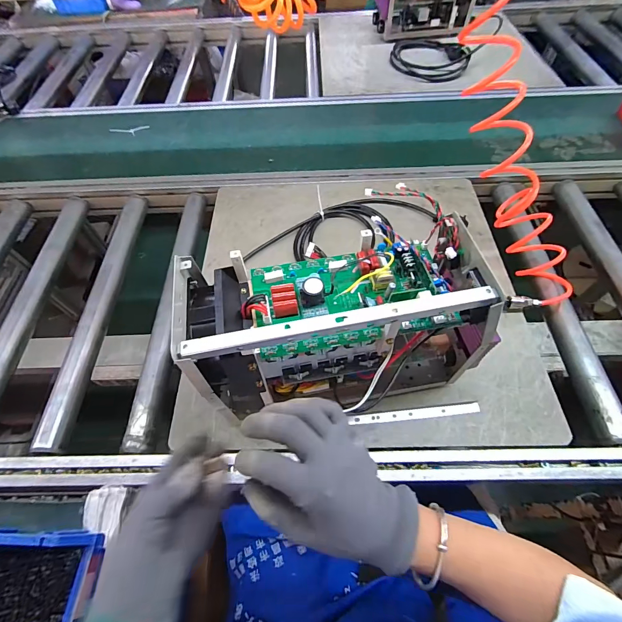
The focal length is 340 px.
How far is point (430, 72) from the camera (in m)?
1.071
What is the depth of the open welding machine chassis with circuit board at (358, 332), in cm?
45.4
